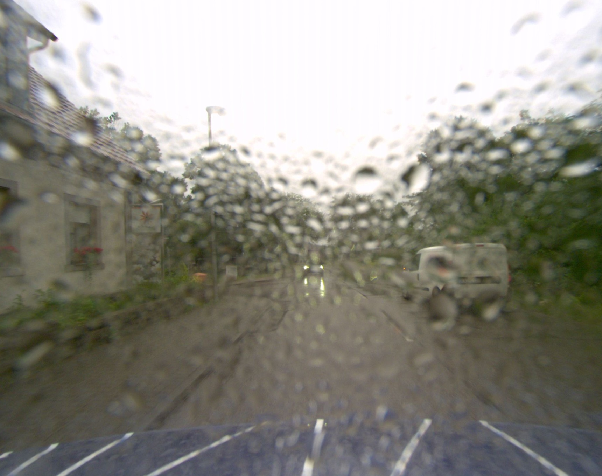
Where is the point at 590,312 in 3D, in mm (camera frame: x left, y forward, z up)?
(-6292, 6389, -1600)

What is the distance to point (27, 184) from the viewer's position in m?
6.99

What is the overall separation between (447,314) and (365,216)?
2018 inches

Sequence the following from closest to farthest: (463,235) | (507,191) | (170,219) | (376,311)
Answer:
1. (376,311)
2. (463,235)
3. (507,191)
4. (170,219)

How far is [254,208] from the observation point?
141 feet

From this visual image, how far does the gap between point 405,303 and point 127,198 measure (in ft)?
30.5

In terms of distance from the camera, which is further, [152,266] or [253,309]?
[253,309]

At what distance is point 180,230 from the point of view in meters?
27.0

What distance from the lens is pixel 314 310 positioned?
9881mm

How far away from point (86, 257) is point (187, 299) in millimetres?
2609

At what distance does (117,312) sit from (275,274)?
70.1ft

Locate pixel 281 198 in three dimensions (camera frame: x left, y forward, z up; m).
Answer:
(2.66, 47.37, 5.72)

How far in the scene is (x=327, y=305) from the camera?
10.1m

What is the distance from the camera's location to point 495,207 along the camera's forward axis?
14713mm

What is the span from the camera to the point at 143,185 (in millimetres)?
10714

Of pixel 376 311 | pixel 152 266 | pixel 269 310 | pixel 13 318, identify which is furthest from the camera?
pixel 269 310

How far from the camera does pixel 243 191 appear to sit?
36823 millimetres

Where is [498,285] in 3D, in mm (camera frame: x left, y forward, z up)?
(-4841, 7414, -1152)

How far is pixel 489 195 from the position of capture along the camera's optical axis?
57.3 feet

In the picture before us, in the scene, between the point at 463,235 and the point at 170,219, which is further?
the point at 170,219

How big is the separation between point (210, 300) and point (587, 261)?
35.0 ft

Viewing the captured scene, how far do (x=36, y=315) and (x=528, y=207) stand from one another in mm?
13758
